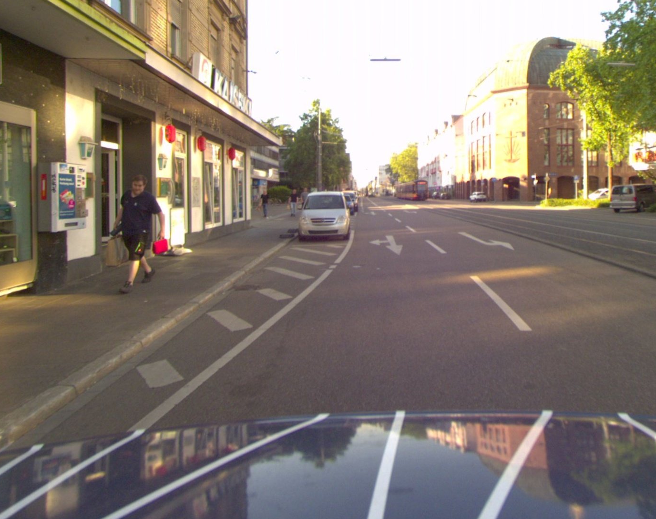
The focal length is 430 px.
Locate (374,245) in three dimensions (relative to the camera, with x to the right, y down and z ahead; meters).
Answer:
(1.53, -0.42, 13.40)

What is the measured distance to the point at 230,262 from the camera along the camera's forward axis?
10.9 metres

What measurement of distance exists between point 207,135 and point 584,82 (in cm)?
3394

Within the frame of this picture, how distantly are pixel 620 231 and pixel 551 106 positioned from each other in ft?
161

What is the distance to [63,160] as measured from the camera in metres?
7.83

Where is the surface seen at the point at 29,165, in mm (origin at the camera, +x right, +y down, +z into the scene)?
(-4221, -1418, 7021)

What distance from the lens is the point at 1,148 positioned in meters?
6.97

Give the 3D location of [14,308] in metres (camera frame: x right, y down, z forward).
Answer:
(-4.26, 0.61, 7.11)

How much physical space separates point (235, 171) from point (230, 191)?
212 centimetres

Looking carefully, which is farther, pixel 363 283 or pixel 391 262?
pixel 391 262

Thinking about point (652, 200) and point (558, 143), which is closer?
point (652, 200)

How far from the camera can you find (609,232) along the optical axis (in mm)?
13751

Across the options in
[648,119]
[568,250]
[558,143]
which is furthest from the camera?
[558,143]

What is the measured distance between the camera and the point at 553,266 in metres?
8.57

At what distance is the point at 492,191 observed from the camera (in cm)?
6289

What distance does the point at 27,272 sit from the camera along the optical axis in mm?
7076

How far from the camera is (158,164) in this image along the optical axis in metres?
10.9

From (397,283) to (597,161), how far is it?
61.8 metres

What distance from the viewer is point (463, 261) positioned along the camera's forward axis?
9702mm

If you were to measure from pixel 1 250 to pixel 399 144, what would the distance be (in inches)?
1826

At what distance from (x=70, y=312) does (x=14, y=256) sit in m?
1.27

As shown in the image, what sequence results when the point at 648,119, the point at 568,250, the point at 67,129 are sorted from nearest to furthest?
the point at 67,129 < the point at 568,250 < the point at 648,119

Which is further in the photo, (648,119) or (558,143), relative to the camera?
(558,143)
